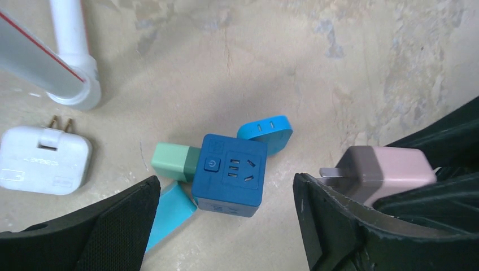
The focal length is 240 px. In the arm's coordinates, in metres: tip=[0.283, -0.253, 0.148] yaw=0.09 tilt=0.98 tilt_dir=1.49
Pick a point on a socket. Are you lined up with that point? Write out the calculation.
Socket: at (228, 175)
Spot straight below the gripper: (215, 173)
Gap right in the picture ≈ 0.011 m
Gap up in the picture ≈ -0.001 m
Picture right, in the arm's axes = (cos(yaw), sin(yaw)) = (cos(0.09), sin(0.09)) = (0.996, 0.090)
Picture up, in the arm's axes = (-sin(yaw), cos(yaw)) = (-0.090, 0.996)
Move = gap right × picture right + gap up × picture up = 0.011 × (0.996, 0.090) + (-0.001) × (-0.090, 0.996) = (0.011, 0.000) m
Target = tip + move = (0.283, -0.253) + (0.011, 0.000) = (0.294, -0.253) m
Distance to move = √(0.011² + 0.000²) = 0.011 m
Lined up (within 0.02 m)? 0.011 < 0.02, so yes
